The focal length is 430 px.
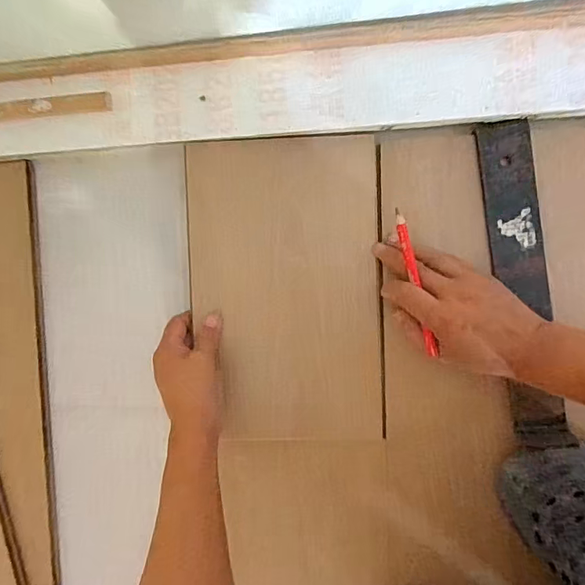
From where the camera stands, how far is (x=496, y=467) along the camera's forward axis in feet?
1.516

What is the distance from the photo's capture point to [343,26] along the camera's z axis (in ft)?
1.360

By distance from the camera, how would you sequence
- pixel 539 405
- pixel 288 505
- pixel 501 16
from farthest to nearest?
pixel 288 505 → pixel 539 405 → pixel 501 16

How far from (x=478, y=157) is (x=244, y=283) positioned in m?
0.276

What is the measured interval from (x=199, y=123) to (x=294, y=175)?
11.5cm

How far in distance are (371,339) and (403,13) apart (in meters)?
0.326

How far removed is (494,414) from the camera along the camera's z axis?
45.9cm

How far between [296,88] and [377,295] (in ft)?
0.759

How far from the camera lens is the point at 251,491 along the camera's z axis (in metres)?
0.499

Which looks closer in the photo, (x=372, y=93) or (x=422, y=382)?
(x=372, y=93)

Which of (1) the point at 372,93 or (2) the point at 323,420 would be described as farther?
(2) the point at 323,420

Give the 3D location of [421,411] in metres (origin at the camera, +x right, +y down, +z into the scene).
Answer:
(0.140, 0.130, 0.471)

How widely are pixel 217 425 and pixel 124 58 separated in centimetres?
38.7

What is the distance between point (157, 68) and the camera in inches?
17.21

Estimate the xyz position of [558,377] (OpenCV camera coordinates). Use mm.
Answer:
(225, 72, 368)

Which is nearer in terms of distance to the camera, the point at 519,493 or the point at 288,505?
the point at 519,493

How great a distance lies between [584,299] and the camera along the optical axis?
43.7 cm

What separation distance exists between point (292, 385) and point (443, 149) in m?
0.296

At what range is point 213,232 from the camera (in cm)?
46.3

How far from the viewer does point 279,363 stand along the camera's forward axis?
470 millimetres

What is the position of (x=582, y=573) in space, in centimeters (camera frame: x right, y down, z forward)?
(25.8, 25.0, 39.0)

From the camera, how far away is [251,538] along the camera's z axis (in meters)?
0.505

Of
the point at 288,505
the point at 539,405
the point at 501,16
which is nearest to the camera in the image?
the point at 501,16
